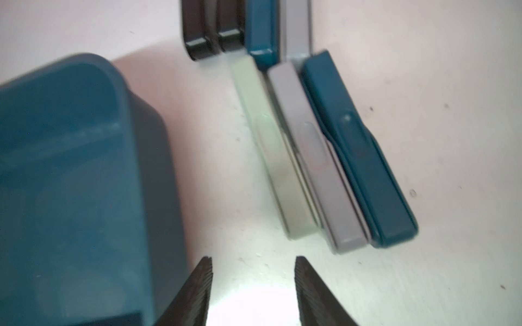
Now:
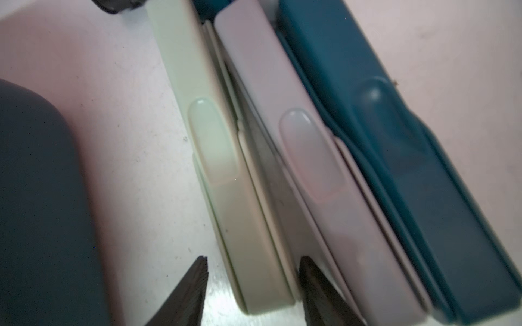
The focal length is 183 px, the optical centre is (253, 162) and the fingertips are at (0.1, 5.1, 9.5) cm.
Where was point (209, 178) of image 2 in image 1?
[267, 157]
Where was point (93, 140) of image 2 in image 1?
[176, 138]
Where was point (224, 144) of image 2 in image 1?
[275, 139]
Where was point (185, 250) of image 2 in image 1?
[234, 211]
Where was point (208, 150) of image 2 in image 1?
[266, 142]
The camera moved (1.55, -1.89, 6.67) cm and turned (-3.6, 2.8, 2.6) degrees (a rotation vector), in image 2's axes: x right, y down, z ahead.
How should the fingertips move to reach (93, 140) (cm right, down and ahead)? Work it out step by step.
In image 1: (176, 138)
Lens distortion: small
With the camera's turn undone = (176, 138) rotated by (3.6, -2.8, -2.6) degrees = (163, 129)
Shift in x = 163 - 93 = 70 px
Pixels from centre = 163 - 253 = -90 px
Depth = (focal length · move right - pixels from centre · move ahead) / shift = (183 · 1.55 - (-90) · 6.67) / 70 = (283.65 - (-600.3)) / 70 = 883.95 / 70 = 12.6 cm
Right of the camera = (x - centre x) · depth / focal length = (93 - 253) · 12.6 / 183 = -11.0 cm
Down from the camera = (y - centre y) · depth / focal length = (140 - 162) · 12.6 / 183 = -1.5 cm
Offset = (right, down, depth) - fingertips = (-11.0, -1.5, 12.6) - (0.1, 5.1, 9.5) = (-11.1, -6.6, 3.1) cm
Between the fingers? no
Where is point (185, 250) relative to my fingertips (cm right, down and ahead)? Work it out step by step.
In image 1: (234, 211)
Lens distortion: small
With the camera's turn undone = (234, 211) rotated by (3.6, -2.8, -2.6) degrees = (227, 200)
Shift in y = 200 - 250 = -50 px
Pixels from centre = 200 - 162 = 38 px
Depth = (focal length · move down - pixels from centre · move ahead) / shift = (183 · (-1.89) - 38 · 6.67) / (-50) = (-345.87 - 253.46) / (-50) = -599.33 / (-50) = 12.0 cm
Right of the camera ≈ -4.5 cm
Down from the camera ≈ 5.4 cm
Offset = (right, down, depth) - fingertips = (-4.5, 5.4, 12.0) - (0.1, 5.1, 9.5) = (-4.6, 0.3, 2.5) cm
Between the fingers? no
